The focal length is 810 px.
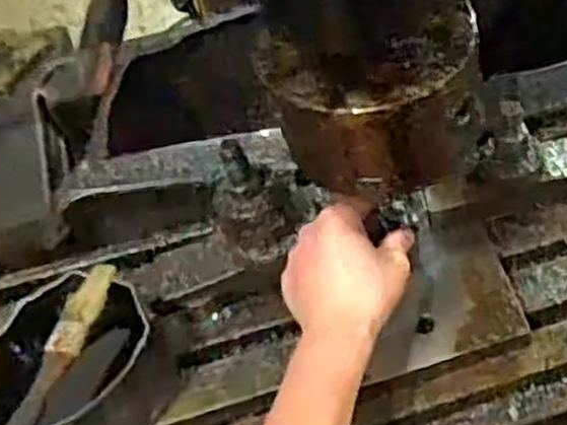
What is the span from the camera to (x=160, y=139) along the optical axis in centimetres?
84.4

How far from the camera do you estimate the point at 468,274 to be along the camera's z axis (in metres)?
0.55

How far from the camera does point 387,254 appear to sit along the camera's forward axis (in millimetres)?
510

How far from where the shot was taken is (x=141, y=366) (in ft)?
1.90

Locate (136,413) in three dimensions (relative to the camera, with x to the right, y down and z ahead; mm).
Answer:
(-90, 129, 567)

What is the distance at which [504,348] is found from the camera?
1.698ft

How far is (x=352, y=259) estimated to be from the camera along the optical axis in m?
0.50

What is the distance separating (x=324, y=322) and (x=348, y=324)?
0.01 m

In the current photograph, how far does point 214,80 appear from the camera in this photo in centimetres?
83.1

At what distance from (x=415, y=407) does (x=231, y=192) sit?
182 millimetres

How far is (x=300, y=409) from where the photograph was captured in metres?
0.43

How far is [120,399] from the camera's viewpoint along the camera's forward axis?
0.56 meters

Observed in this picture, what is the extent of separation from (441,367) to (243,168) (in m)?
0.18

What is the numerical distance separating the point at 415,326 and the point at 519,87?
23.3 cm

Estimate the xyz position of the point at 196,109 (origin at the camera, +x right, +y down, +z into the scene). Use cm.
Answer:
(-8.1, -10.3, 83.8)

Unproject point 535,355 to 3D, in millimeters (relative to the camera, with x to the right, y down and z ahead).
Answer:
(165, 96, 518)

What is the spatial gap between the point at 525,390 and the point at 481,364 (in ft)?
0.12
